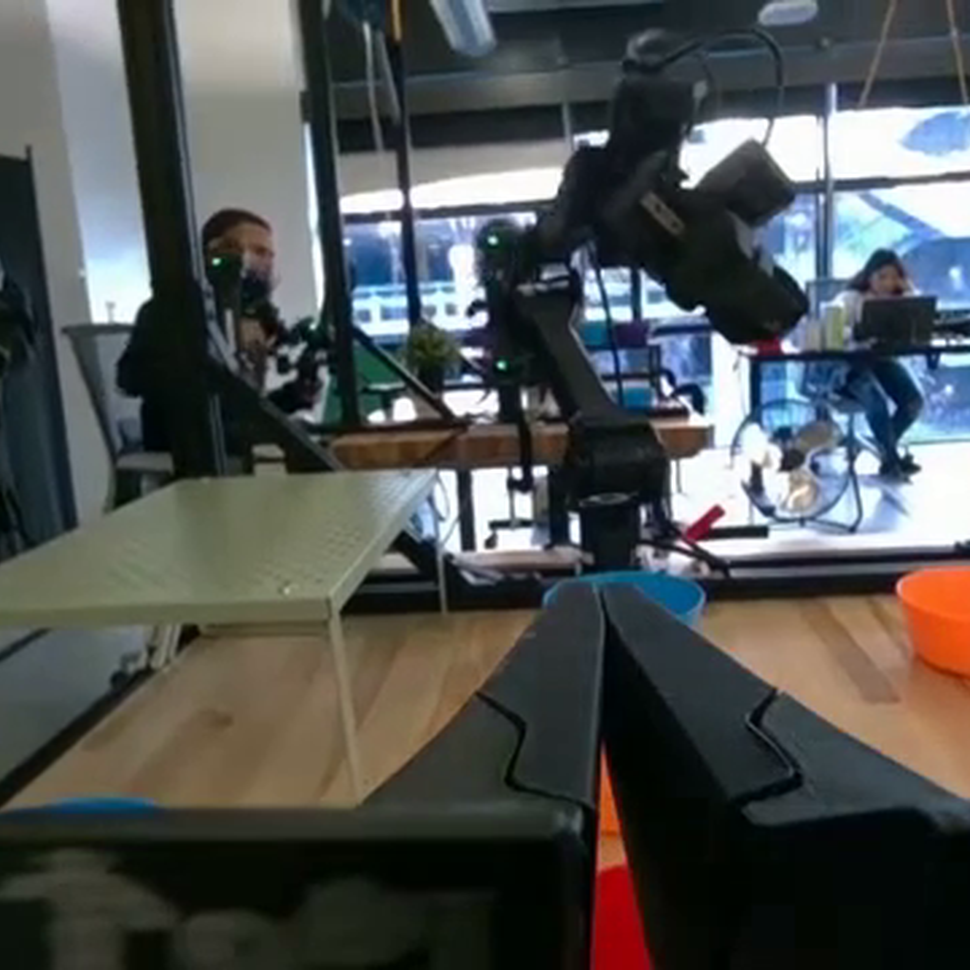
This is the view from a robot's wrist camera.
If the hand keeps moving straight where it points, how far until the fingertips are level with the perforated plate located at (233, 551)? (Unit: m)
Around 0.360 metres.
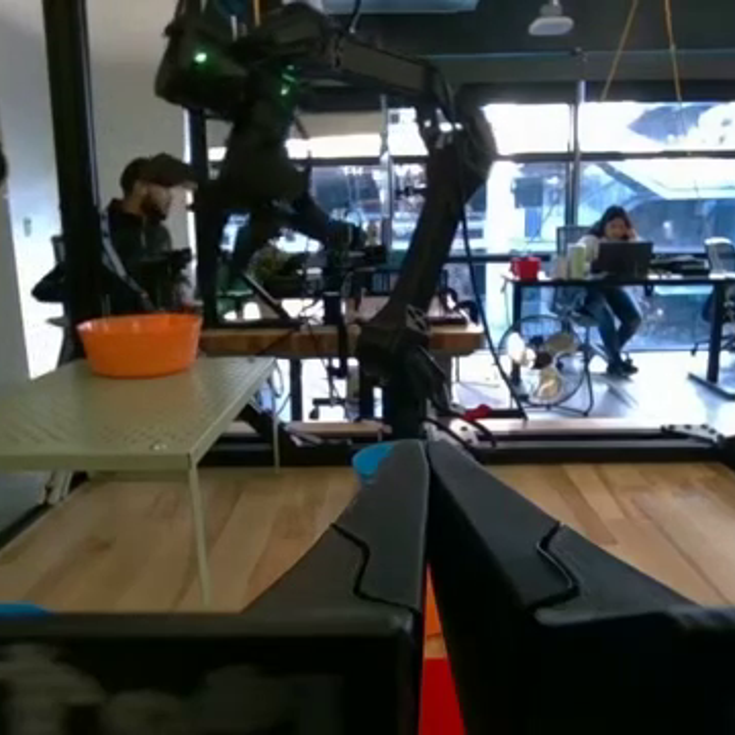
If the hand keeps moving straight where it points, how far until the fingertips are level with the perforated plate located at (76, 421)? (Unit: m)
Around 0.337 metres.
